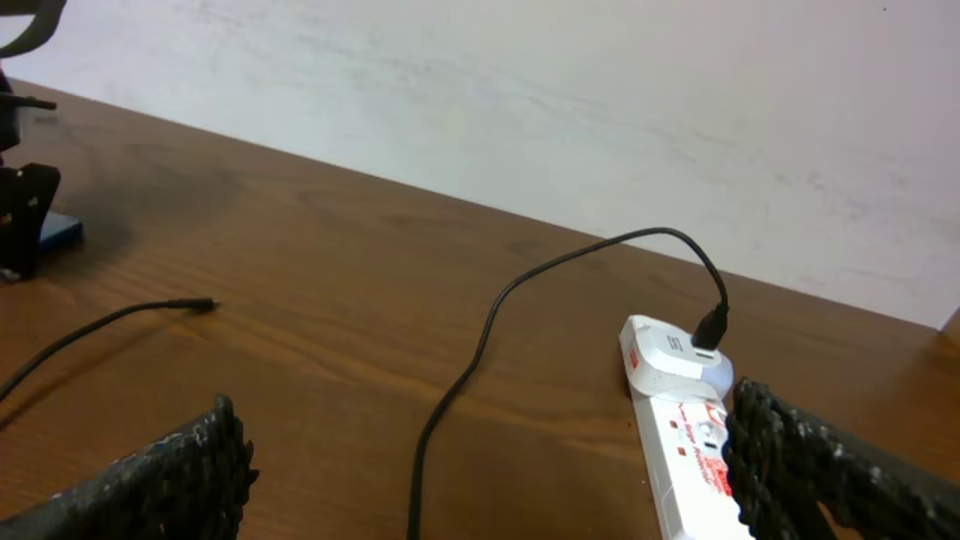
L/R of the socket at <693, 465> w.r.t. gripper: right
